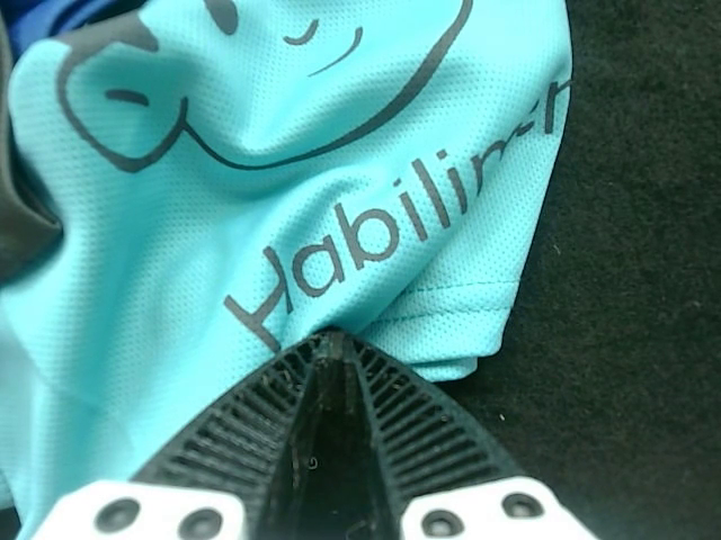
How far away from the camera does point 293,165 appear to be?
0.423 feet

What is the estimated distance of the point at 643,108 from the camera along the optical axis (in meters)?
0.141

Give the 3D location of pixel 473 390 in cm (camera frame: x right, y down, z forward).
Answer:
(3.3, 3.5, 14.1)

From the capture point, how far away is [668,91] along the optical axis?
141 millimetres

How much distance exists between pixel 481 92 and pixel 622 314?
0.069 meters

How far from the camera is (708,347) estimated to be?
0.432 feet

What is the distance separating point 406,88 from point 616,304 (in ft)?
0.261

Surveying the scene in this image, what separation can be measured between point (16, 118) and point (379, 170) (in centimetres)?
8.6

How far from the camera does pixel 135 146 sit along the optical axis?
0.398ft

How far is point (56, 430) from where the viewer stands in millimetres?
121

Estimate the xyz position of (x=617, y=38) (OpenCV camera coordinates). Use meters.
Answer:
(0.074, -0.063, 0.145)

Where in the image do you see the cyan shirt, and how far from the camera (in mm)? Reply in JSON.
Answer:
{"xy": [282, 169], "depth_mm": 129}

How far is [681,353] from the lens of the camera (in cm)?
13.3

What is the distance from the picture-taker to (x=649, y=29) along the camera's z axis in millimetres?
143

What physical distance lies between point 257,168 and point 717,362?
127 millimetres
